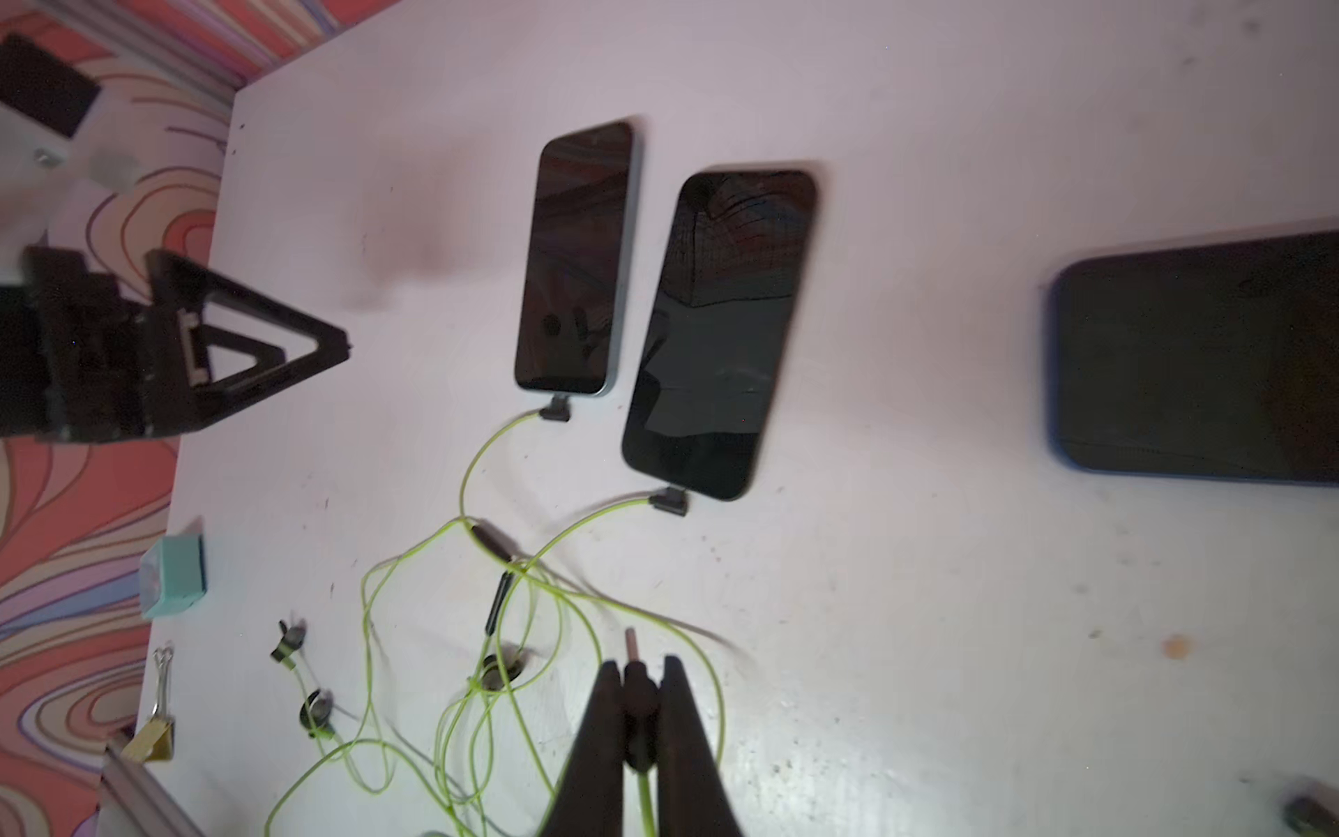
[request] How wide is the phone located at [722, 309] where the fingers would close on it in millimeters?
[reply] ~71 millimetres.
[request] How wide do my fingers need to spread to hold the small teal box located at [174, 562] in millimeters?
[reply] ~63 millimetres.
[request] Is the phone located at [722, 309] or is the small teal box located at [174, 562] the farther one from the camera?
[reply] The small teal box.
